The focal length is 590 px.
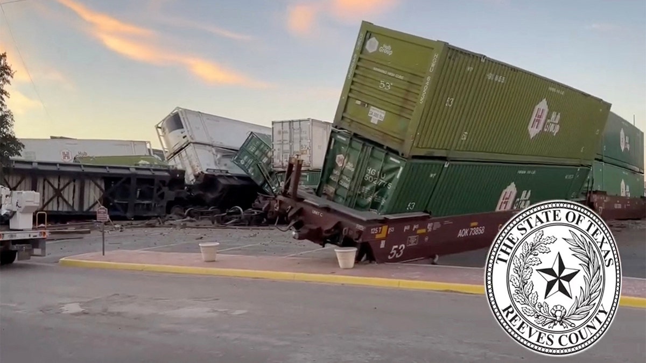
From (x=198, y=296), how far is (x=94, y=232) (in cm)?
1540

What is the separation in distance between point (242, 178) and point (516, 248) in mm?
24966

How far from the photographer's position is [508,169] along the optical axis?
46.8 feet

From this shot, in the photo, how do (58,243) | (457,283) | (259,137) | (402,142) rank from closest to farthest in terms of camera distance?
(457,283) → (402,142) → (58,243) → (259,137)

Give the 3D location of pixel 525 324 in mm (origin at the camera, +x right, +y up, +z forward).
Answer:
(1573, -1111, 4547)

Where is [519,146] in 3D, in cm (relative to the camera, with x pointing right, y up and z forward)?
(482, 87, 1434)

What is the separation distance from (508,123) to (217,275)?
24.7 feet

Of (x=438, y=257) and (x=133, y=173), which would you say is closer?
(x=438, y=257)

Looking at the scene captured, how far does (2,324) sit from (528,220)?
21.8ft

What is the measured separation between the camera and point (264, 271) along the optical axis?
11.6 m

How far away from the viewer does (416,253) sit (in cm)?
1278

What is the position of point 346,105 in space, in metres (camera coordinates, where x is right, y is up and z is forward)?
(0.53, 1.68, 12.89)

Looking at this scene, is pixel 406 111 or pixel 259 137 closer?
pixel 406 111

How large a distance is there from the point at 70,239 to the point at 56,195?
6385 millimetres

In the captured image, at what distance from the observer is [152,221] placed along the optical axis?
2634 centimetres

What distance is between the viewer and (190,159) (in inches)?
1101

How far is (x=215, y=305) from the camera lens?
8570 millimetres

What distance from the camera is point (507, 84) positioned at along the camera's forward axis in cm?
1326

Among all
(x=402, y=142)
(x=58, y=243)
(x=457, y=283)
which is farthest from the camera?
(x=58, y=243)

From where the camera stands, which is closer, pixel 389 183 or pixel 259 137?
pixel 389 183

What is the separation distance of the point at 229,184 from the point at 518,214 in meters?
24.1

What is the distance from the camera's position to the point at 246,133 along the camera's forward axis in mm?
31688

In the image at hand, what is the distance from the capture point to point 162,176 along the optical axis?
27953mm
